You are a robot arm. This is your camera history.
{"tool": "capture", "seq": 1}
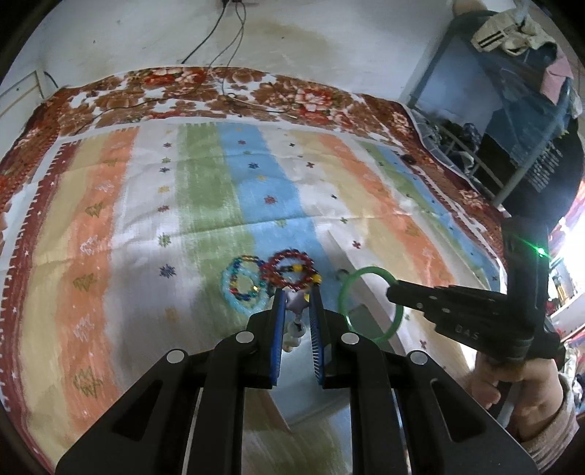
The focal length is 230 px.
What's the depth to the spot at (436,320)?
0.138 meters
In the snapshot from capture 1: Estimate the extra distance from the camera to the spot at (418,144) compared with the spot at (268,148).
0.516 meters
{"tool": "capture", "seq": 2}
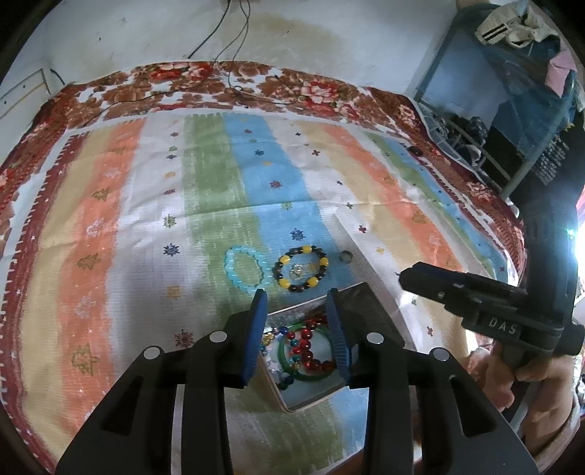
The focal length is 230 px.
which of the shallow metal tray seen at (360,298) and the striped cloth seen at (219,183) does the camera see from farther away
the striped cloth
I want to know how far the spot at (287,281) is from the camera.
0.292 meters
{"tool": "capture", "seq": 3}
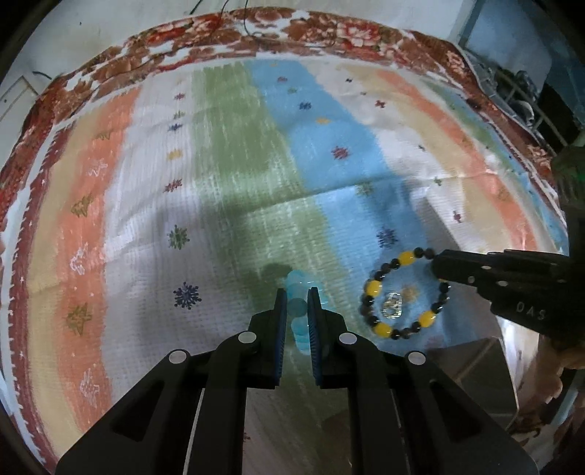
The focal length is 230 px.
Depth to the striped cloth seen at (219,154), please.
0.229 meters
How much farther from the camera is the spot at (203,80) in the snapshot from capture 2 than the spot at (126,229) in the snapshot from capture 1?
0.386 meters
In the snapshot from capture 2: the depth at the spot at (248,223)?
0.336 meters
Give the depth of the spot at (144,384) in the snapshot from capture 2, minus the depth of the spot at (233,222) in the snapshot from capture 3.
-0.148 meters
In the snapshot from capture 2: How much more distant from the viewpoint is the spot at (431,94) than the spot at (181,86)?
0.496 meters
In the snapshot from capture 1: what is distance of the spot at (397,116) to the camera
1.025 meters
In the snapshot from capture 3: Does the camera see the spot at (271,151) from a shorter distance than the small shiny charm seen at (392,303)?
no
